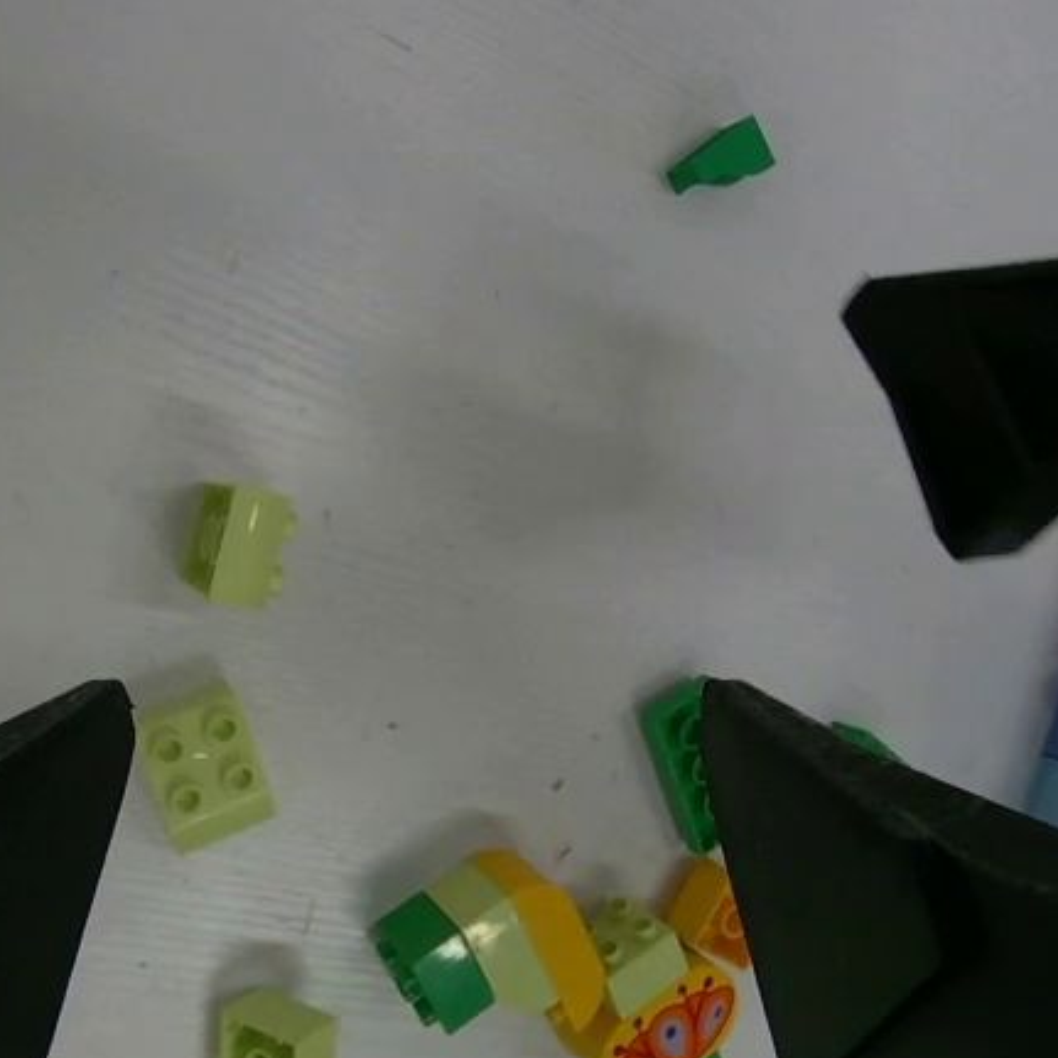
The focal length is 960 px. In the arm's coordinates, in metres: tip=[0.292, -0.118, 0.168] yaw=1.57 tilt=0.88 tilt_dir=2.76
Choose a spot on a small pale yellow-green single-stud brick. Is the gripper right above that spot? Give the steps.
Small pale yellow-green single-stud brick: at (474, 904)
Where the gripper would land: (215, 610)
Gap right in the picture ≈ 0.078 m
Gap up in the picture ≈ -0.100 m
Picture right, in the arm's axes = (cos(yaw), sin(yaw)) = (cos(1.57), sin(1.57)) = (0.001, 1.000)
Picture up, in the arm's axes = (-sin(yaw), cos(yaw)) = (-1.000, 0.001)
Move = gap right × picture right + gap up × picture up = 0.078 × (0.001, 1.000) + (-0.100) × (-1.000, 0.001) = (0.100, 0.078) m
Goal = tip + move = (0.292, -0.118) + (0.100, 0.078) = (0.392, -0.040) m
Distance to move = √(0.100² + 0.078²) = 0.127 m
Lined up (within 0.02 m)? 0.127 ≥ 0.02, so no
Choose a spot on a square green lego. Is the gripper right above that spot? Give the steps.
Square green lego: at (644, 963)
Where the gripper would land: (215, 610)
Gap right in the picture ≈ 0.142 m
Gap up in the picture ≈ -0.131 m
Picture right, in the arm's axes = (cos(yaw), sin(yaw)) = (cos(1.57), sin(1.57)) = (0.001, 1.000)
Picture up, in the arm's axes = (-sin(yaw), cos(yaw)) = (-1.000, 0.001)
Move = gap right × picture right + gap up × picture up = 0.142 × (0.001, 1.000) + (-0.131) × (-1.000, 0.001) = (0.131, 0.142) m
Goal = tip + move = (0.292, -0.118) + (0.131, 0.142) = (0.423, 0.024) m
Distance to move = √(0.131² + 0.142²) = 0.193 m
Lined up (within 0.02 m)? 0.193 ≥ 0.02, so no
